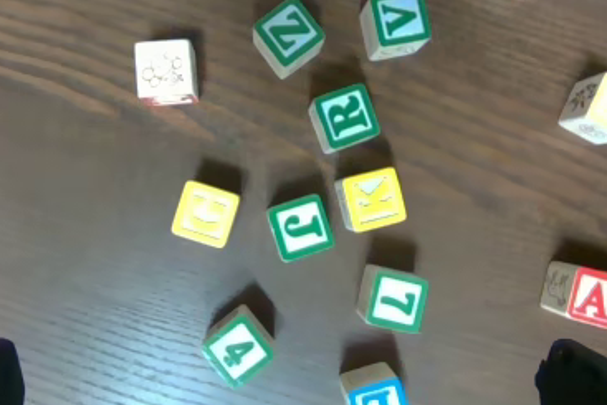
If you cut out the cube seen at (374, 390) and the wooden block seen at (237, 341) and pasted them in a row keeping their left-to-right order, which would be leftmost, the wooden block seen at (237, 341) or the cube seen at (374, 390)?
the wooden block
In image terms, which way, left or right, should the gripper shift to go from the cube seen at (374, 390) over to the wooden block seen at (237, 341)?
left
